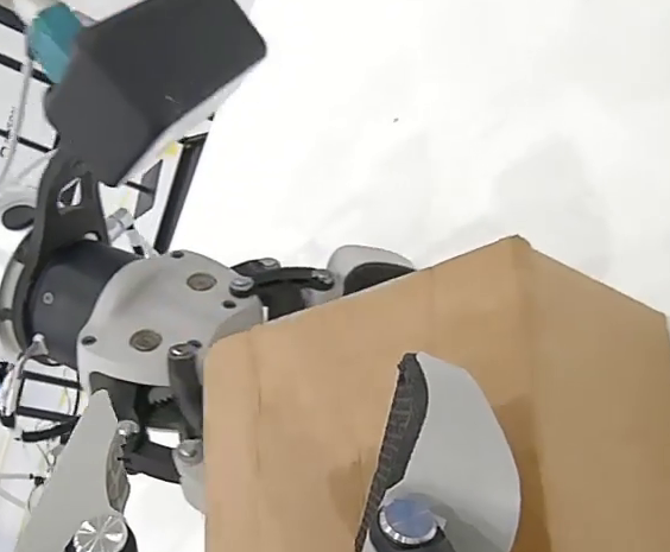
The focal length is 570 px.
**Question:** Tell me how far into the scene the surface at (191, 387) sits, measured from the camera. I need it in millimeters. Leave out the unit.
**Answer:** 187

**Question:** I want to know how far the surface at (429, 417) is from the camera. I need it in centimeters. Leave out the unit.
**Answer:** 9.7

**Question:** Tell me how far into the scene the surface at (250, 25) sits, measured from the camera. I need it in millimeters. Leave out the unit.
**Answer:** 188

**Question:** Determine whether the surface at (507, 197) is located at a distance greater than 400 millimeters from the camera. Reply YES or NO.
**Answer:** NO.

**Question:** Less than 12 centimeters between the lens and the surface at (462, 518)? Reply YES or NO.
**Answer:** YES.

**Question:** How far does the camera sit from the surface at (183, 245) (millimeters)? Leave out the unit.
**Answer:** 574

